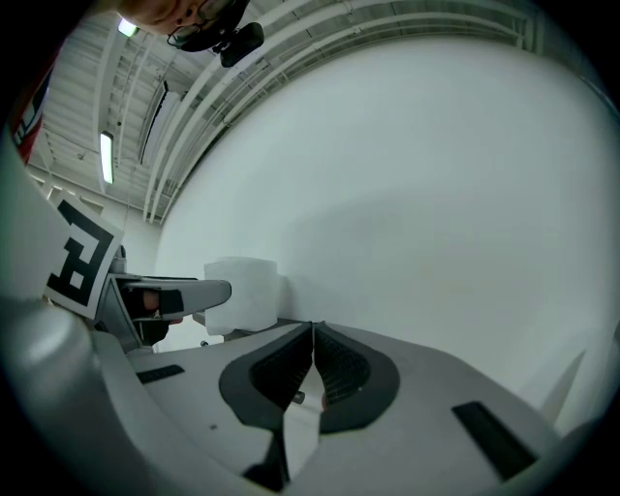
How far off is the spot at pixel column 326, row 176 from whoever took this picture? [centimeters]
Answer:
Approx. 23.7 centimeters
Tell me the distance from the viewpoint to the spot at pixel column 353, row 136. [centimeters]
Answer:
Approx. 22.5 centimeters
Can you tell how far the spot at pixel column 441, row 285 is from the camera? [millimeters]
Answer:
Approx. 138 millimeters
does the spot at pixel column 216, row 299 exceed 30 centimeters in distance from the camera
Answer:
No
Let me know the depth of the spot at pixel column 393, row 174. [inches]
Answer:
Approx. 7.2 inches
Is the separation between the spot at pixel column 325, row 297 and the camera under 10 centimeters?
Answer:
No
